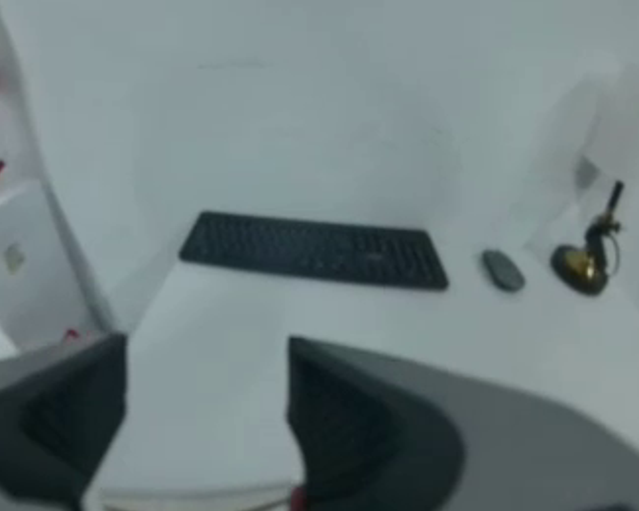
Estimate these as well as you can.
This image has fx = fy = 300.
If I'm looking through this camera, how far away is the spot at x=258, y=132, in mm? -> That's 467 mm.
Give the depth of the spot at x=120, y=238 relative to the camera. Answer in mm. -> About 605 mm.
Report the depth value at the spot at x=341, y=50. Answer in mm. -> 394 mm from the camera.
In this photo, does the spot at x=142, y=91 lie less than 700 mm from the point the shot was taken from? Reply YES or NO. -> YES
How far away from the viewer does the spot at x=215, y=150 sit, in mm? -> 482 mm or so.
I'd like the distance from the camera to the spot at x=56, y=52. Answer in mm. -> The depth is 317 mm.
